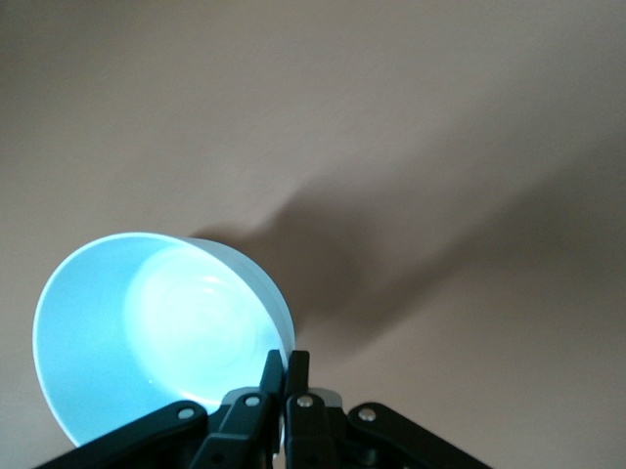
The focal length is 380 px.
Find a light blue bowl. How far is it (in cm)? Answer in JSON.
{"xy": [151, 321], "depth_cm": 20.2}
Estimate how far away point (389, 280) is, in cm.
28.0
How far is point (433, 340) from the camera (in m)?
0.280
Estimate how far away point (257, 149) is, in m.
0.284
